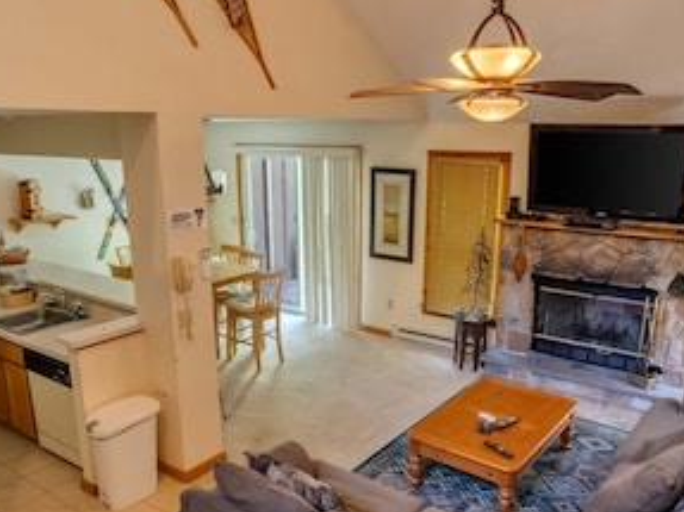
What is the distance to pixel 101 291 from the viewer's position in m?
4.84

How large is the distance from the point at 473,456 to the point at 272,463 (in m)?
1.36

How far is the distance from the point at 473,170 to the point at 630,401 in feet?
8.11

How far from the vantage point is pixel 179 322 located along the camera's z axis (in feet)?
12.5

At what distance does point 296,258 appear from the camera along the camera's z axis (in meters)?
7.72

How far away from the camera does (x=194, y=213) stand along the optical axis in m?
3.80

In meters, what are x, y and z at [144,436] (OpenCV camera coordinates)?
(-1.20, 1.11, 3.78)

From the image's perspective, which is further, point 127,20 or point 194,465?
point 194,465

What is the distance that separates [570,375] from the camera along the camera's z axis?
5.54 metres

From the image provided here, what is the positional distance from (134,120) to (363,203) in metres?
3.46

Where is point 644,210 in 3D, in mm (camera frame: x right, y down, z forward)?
(2431, -348, 5063)

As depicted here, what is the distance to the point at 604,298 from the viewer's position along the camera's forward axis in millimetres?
5485

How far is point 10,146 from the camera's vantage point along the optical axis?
15.6 ft

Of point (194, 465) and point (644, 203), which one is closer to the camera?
point (194, 465)

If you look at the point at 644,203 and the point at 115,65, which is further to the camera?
the point at 644,203

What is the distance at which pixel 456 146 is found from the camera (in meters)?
6.05

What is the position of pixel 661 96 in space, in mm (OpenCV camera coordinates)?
(2315, -1139, 4624)

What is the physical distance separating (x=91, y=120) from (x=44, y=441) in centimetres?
225

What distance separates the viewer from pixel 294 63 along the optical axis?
13.8ft

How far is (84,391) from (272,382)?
2188mm

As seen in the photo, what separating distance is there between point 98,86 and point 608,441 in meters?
4.02

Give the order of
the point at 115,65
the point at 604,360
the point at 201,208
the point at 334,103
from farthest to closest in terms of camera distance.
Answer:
the point at 604,360
the point at 334,103
the point at 201,208
the point at 115,65

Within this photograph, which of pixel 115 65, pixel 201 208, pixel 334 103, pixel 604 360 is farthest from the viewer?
pixel 604 360
